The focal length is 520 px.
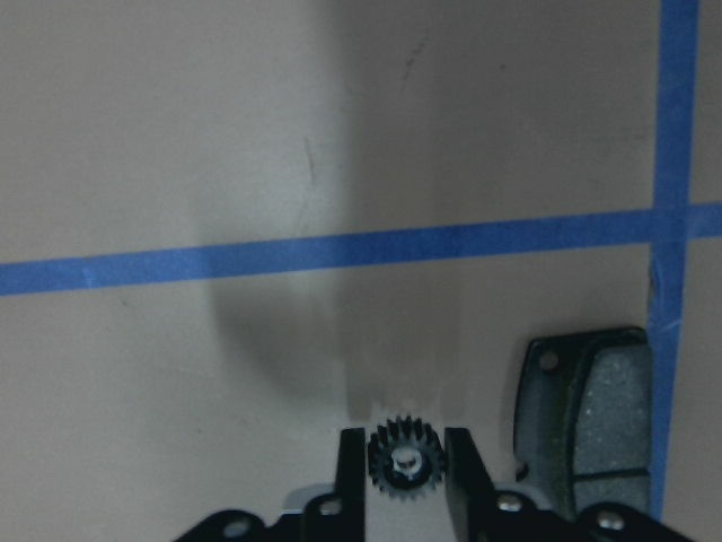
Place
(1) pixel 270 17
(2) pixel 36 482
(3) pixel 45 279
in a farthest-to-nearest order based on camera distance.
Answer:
(2) pixel 36 482
(3) pixel 45 279
(1) pixel 270 17

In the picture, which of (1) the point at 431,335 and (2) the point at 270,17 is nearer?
(2) the point at 270,17

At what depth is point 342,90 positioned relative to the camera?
0.459 ft

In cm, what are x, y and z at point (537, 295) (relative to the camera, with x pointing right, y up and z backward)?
(5.2, -0.8, -15.7)

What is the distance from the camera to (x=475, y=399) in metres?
0.17

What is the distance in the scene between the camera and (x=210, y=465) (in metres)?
0.17

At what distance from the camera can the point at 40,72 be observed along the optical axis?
0.14 m

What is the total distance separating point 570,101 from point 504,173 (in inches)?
0.99

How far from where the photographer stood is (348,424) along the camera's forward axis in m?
0.17

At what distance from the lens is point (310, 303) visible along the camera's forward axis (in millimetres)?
157

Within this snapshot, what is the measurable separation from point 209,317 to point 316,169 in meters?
0.06

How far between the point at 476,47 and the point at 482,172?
0.107 feet

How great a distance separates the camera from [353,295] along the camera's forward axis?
0.514 feet

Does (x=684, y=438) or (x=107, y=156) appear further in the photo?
(x=684, y=438)

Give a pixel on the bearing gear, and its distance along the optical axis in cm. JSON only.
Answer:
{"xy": [406, 457], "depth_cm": 15.1}

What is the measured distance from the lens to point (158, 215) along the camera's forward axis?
149mm

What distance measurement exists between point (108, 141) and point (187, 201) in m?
0.03

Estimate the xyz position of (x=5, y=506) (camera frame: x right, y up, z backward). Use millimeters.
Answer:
(-124, -81, -178)
